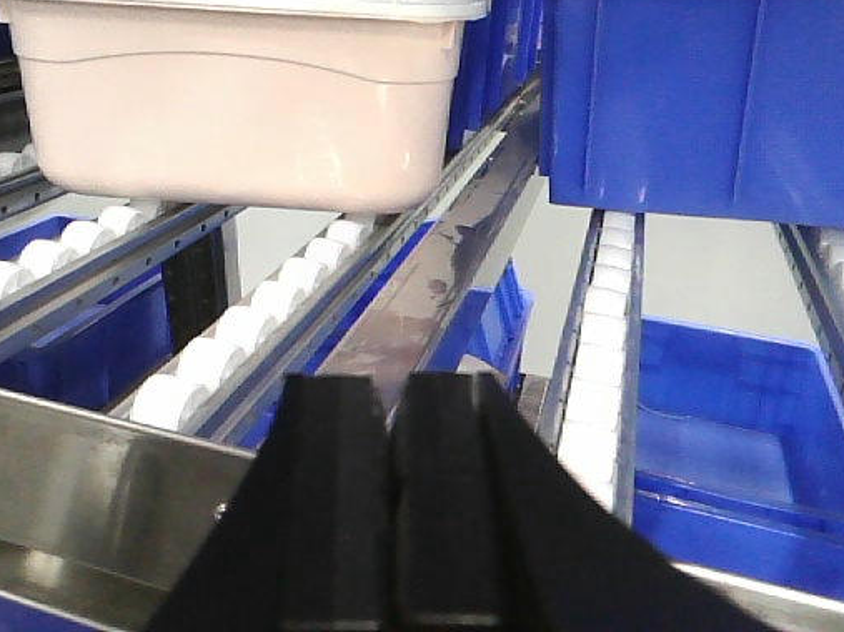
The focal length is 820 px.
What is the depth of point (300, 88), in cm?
50.8
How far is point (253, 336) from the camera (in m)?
0.399
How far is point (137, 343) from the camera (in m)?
1.239
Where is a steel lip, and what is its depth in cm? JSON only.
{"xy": [17, 448], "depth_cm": 30.1}
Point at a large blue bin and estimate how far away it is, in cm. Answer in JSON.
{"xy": [731, 85], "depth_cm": 55.1}
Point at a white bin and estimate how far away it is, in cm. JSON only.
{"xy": [232, 85], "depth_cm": 50.9}
